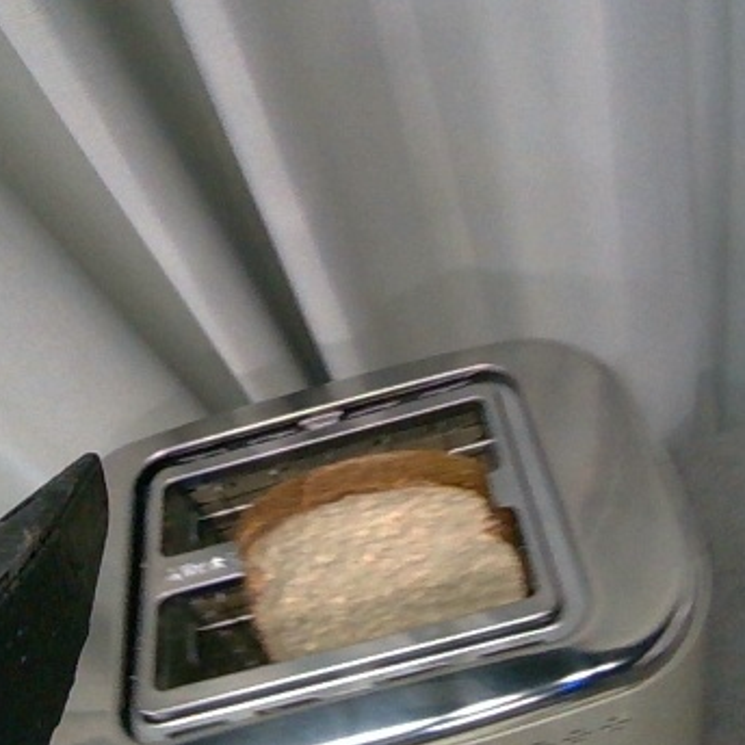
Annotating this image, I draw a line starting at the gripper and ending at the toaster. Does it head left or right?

right

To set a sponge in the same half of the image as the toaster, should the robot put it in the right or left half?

right

